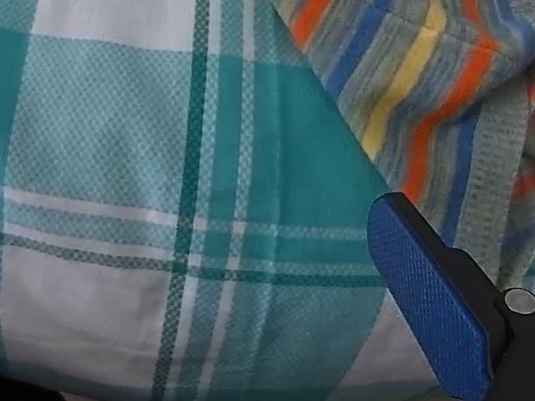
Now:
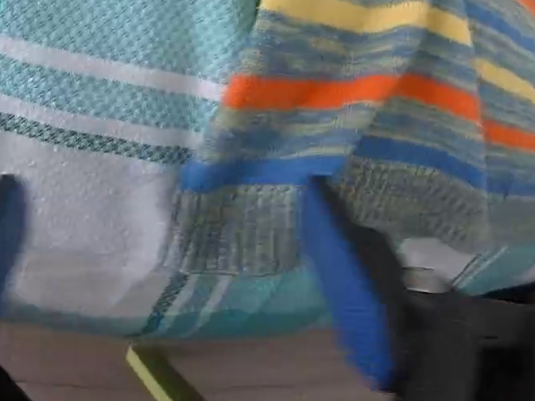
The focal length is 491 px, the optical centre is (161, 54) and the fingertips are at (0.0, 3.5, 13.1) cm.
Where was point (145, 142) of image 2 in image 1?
[108, 253]
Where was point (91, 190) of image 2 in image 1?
[79, 287]
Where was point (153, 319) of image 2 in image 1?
[156, 390]
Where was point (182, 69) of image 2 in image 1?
[131, 203]
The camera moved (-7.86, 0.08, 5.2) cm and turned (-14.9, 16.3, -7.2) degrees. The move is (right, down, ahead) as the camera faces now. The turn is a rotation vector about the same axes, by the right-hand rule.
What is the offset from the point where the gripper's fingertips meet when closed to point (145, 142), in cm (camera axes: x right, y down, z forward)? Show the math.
Match in image 1: (108, 253)
Lens distortion: large, but it has little effect on this depth
Without the rotation = (108, 253) rotated by (14.9, -16.3, 7.2) degrees = (-51, 108)
Disparity in x = -51 - 145 = -196 px
Pixels from centre = -51 - 161 = -212 px
Depth = (focal length · move right - pixels from centre · move ahead) / disparity = (491 · (-7.86) - (-212) · 5.2) / (-196) = (-3859.26 - (-1102.4)) / (-196) = -2756.86 / (-196) = 14.1 cm
Right of the camera = (x - centre x) · depth / focal length = (145 - 161) · 14.1 / 491 = -0.5 cm
Down from the camera = (y - centre y) · depth / focal length = (142 - 54) · 14.1 / 491 = 2.5 cm
Offset = (right, down, depth) - fingertips = (-0.5, 2.5, 14.1) - (0.0, 3.5, 13.1) = (-0.5, -1.0, 1.0) cm
Between the fingers? maybe
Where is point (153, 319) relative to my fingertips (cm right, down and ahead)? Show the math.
Match in image 1: (156, 390)
Lens distortion: large, but it has little effect on this depth
Without the rotation = (156, 390) rotated by (14.9, -16.3, 7.2) degrees = (-11, 228)
Disparity in x = -11 - 153 = -164 px
Pixels from centre = -11 - 161 = -172 px
Depth = (focal length · move right - pixels from centre · move ahead) / disparity = (491 · (-7.86) - (-172) · 5.2) / (-164) = (-3859.26 - (-894.4)) / (-164) = -2964.86 / (-164) = 18.1 cm
Right of the camera ≈ -0.3 cm
Down from the camera ≈ 10.9 cm
Offset = (right, down, depth) - fingertips = (-0.3, 10.9, 18.1) - (0.0, 3.5, 13.1) = (-0.3, 7.4, 5.0) cm
Between the fingers? no
